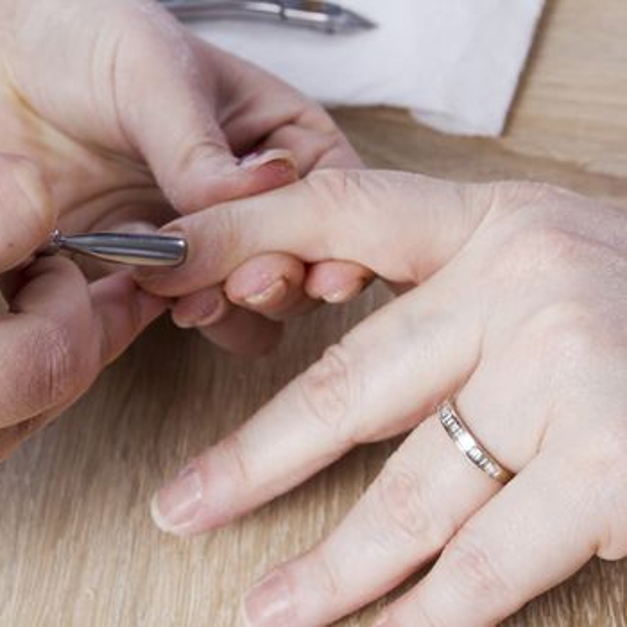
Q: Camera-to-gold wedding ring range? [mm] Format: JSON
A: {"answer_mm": 333}
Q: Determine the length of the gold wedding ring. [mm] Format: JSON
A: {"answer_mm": 19}
